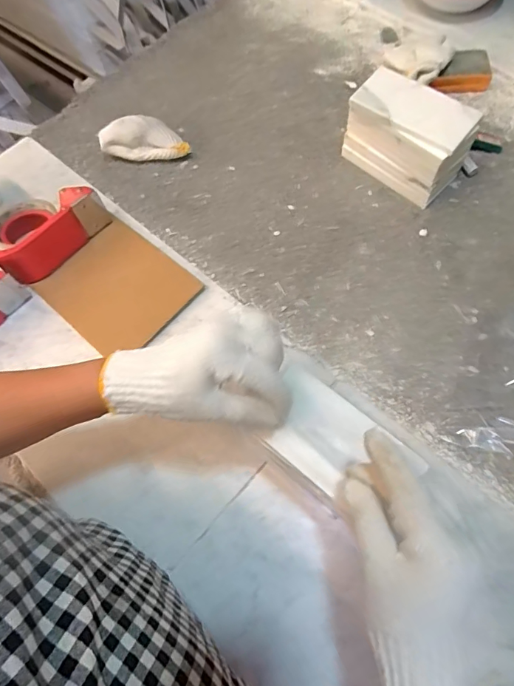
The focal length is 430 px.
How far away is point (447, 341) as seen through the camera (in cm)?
52.6

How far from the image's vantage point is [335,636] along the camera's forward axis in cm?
39.6

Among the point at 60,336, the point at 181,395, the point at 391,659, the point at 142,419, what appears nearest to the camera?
the point at 391,659

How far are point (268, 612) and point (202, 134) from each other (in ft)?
2.13

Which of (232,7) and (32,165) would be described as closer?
(32,165)

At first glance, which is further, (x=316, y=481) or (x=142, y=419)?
(x=142, y=419)

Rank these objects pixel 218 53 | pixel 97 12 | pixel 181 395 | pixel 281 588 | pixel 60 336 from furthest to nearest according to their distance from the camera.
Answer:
pixel 97 12 → pixel 218 53 → pixel 60 336 → pixel 281 588 → pixel 181 395

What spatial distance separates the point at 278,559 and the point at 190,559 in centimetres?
8.9

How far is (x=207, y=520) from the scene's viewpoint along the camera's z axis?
44.9 centimetres

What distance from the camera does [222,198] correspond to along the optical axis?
2.057ft

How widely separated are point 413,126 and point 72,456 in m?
0.56

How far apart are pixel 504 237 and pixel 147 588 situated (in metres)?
0.59

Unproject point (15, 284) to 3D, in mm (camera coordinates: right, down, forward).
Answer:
(-298, -72, 535)

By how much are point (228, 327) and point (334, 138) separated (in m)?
0.46

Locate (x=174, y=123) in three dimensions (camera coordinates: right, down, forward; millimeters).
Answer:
(-132, -353, 694)

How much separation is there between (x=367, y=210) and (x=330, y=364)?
242 millimetres

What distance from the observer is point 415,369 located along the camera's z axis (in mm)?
517

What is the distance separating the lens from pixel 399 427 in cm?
48.3

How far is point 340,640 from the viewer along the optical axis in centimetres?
39.4

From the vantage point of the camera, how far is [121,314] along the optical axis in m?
0.58

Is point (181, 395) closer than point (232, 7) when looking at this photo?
Yes

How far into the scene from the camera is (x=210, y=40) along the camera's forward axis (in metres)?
0.74

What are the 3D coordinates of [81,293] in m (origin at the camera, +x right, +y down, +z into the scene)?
(-0.236, -0.066, 0.583)
